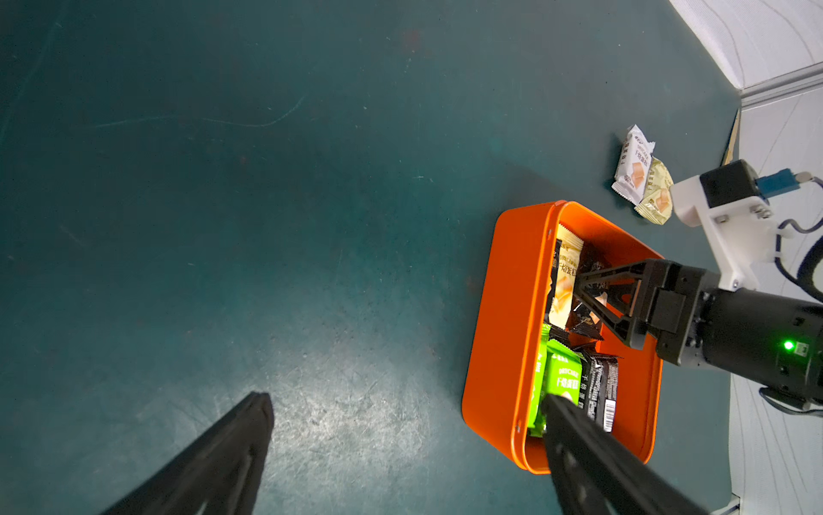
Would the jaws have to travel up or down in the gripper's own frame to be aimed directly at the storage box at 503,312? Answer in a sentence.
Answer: In the gripper's frame, pointing straight at the storage box at 503,312 requires the gripper to move down.
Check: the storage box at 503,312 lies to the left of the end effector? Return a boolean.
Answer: false
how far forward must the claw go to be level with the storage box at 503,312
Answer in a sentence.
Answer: The gripper's remaining advance to be level with the storage box at 503,312 is 11.2 cm.
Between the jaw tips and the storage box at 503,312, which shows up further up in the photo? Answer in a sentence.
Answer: In the photo, the storage box at 503,312 appears further up.
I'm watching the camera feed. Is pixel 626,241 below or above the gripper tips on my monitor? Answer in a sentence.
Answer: In the shot, pixel 626,241 is above the gripper tips.
